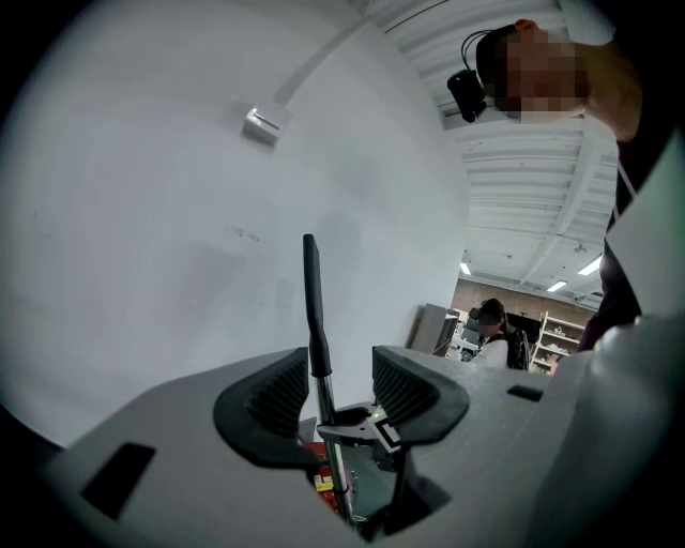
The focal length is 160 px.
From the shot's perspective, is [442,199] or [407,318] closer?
[407,318]

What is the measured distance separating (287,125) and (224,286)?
43.3 cm

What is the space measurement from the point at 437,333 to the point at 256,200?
1073 millimetres

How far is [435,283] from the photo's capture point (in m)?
1.118

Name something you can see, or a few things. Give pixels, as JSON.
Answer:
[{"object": "person", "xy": [496, 330]}, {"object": "wand", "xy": [313, 320]}]

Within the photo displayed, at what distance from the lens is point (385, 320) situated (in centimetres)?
75.6

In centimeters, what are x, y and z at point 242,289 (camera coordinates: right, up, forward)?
(-23.6, -4.2, 34.6)

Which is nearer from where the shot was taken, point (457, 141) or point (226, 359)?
point (226, 359)

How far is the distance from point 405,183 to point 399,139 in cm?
21.9

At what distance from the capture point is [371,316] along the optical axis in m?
0.675

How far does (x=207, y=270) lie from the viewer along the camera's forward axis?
0.950 ft

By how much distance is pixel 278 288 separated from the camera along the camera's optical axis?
0.404 meters

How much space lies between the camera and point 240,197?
30.6 cm

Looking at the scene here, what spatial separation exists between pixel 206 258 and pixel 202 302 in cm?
9.8

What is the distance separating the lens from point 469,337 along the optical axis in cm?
275.2

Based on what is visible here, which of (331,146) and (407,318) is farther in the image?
(407,318)

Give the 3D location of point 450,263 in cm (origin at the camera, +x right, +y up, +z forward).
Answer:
(98.1, 7.4, 132.0)

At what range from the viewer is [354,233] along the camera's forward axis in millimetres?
536
